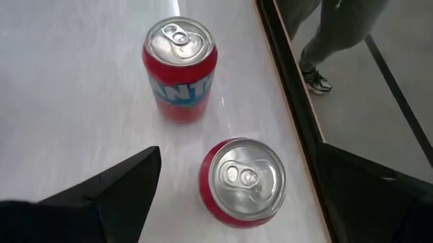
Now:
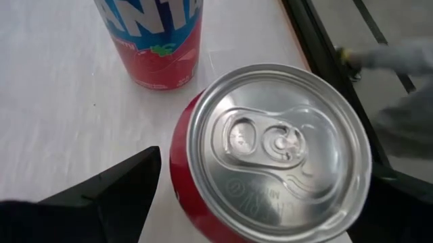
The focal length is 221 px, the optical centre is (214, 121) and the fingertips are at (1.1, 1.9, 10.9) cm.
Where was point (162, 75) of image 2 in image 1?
[184, 116]
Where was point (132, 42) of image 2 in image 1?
[168, 101]
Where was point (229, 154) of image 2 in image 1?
[226, 183]
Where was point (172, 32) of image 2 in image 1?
[194, 98]
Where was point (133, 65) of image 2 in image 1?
[166, 110]
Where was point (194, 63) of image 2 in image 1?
[205, 106]
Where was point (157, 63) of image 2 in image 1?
[183, 111]
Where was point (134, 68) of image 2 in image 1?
[165, 111]
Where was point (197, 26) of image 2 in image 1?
[208, 90]
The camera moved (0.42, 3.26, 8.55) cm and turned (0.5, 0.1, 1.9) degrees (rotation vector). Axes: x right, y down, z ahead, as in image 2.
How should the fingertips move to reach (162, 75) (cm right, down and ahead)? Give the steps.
Same point in image 1: (184, 116)
Lens distortion: small
With the camera's turn undone = (184, 116) rotated by (-0.5, -0.1, -1.9) degrees = (183, 119)
Shift in y = 119 - 75 = 44 px
Pixels from centre = 119 - 121 = -2 px
Depth = (focal length * move down - pixels from centre * move ahead) / shift = (221 * 3.26 - (-2) * 8.55) / 44 = (720.46 - (-17.1)) / 44 = 737.56 / 44 = 16.8 cm
Right of the camera = (x - centre x) * depth / focal length = (162 - 214) * 16.8 / 221 = -4.0 cm
Down from the camera = (y - centre y) * depth / focal length = (75 - 121) * 16.8 / 221 = -3.5 cm
From the fingertips = (right, down, depth) - fingertips = (-4.0, -3.5, 16.8) - (1.1, 1.9, 10.9) = (-5.1, -5.4, 5.9) cm
Between the fingers? no
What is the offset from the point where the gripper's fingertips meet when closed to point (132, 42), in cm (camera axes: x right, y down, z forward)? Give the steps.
Same point in image 1: (168, 101)
Lens distortion: small
With the camera's turn undone = (168, 101) rotated by (-0.5, -0.1, -1.9) degrees = (167, 104)
Shift in y = 104 - 42 = 62 px
Pixels from centre = 104 - 121 = -17 px
Depth = (focal length * move down - pixels from centre * move ahead) / shift = (221 * 3.26 - (-17) * 8.55) / 62 = (720.46 - (-145.35)) / 62 = 865.81 / 62 = 14.0 cm
Right of the camera = (x - centre x) * depth / focal length = (132 - 214) * 14.0 / 221 = -5.2 cm
Down from the camera = (y - centre y) * depth / focal length = (42 - 121) * 14.0 / 221 = -5.0 cm
From the fingertips = (right, down, depth) - fingertips = (-5.2, -5.0, 14.0) - (1.1, 1.9, 10.9) = (-6.3, -6.9, 3.1) cm
Between the fingers? no
